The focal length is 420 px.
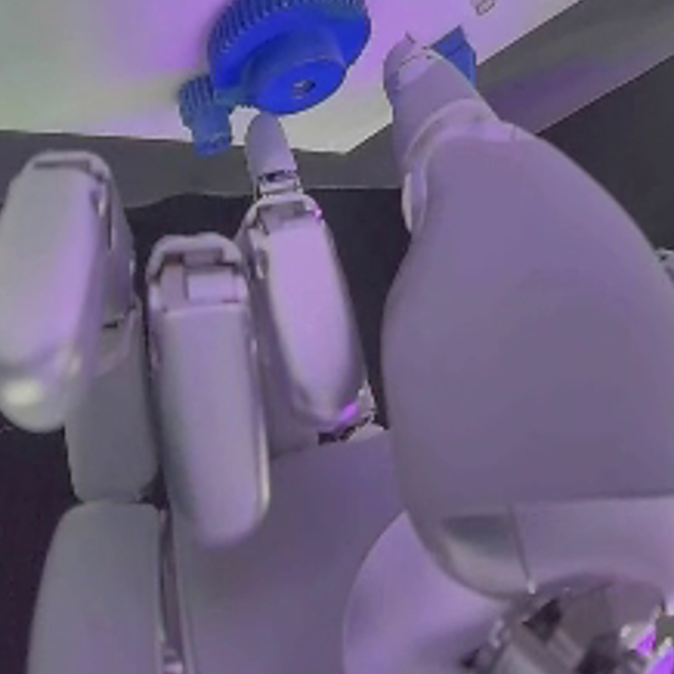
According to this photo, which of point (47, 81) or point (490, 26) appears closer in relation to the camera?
point (47, 81)

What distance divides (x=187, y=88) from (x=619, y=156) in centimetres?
66.4

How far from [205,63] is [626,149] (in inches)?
26.03

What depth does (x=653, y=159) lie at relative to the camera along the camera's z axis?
1.698 feet

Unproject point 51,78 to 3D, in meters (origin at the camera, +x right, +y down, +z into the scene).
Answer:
(-0.097, -0.060, 0.108)

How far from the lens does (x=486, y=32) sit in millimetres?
190

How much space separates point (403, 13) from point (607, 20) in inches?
7.88

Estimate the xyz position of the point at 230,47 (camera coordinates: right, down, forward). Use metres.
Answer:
(-0.036, -0.070, 0.115)

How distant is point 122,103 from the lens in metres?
0.139

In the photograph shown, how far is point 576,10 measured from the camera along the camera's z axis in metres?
0.195

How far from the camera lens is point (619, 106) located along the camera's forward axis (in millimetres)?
506

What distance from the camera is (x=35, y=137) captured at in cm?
13.5

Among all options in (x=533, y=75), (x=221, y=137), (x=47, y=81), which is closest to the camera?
(x=47, y=81)

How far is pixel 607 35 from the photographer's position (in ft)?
0.834

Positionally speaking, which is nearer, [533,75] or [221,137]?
[221,137]

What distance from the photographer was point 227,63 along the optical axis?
0.120m

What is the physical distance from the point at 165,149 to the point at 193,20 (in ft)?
0.298

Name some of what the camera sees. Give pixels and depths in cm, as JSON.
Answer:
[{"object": "gear", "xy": [289, 41], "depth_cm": 11.8}]
